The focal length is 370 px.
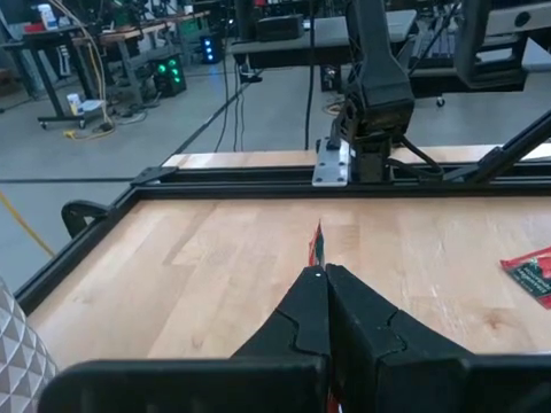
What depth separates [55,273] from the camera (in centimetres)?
43.7

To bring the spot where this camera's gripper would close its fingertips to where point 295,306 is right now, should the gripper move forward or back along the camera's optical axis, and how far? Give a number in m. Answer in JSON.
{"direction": "back", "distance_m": 0.033}

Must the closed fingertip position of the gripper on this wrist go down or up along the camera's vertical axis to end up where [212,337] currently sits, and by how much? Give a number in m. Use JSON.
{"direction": "down", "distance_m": 0.101}

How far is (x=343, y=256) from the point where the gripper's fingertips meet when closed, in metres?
0.319

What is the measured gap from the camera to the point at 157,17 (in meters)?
4.598

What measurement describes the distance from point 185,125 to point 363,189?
134.16 inches

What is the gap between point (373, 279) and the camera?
1.252 feet

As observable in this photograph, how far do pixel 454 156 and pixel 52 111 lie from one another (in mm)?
5064

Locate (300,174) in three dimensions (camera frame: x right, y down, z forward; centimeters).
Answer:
(3.9, -4.8, 57.4)

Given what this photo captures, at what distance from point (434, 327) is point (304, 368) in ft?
1.080

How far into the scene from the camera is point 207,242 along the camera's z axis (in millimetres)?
474

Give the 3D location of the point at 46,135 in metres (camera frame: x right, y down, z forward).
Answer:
(-2.414, -0.744, 3.966)

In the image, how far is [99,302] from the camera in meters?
0.403

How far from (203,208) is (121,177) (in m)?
2.468

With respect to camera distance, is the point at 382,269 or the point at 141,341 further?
the point at 382,269

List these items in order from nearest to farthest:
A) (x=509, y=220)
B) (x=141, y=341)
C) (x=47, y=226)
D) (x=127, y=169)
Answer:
(x=141, y=341) < (x=509, y=220) < (x=47, y=226) < (x=127, y=169)

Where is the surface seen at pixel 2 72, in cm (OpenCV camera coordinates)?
(-355.1, -174.3, 491.1)

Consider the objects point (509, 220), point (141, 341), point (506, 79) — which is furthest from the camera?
point (509, 220)

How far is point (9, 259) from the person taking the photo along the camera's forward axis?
2.026 metres

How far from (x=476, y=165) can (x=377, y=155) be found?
13.0cm

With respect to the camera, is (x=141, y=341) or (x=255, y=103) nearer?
(x=141, y=341)

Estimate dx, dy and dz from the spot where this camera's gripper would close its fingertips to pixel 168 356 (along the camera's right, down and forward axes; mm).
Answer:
(-108, 113, 222)

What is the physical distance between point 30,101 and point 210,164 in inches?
230.47

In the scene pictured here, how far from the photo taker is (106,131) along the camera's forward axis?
3838 mm

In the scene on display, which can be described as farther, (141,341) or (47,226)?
(47,226)

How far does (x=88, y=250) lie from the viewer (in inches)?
19.17

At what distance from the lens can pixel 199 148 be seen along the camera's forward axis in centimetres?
308.6
